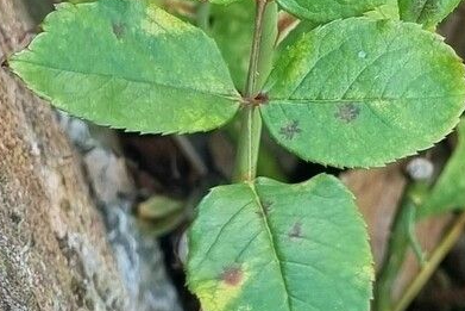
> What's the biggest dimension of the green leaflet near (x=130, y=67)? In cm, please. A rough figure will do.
approximately 4 centimetres
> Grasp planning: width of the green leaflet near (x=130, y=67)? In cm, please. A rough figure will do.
approximately 2 centimetres
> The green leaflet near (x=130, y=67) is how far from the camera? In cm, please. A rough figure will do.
approximately 24 centimetres
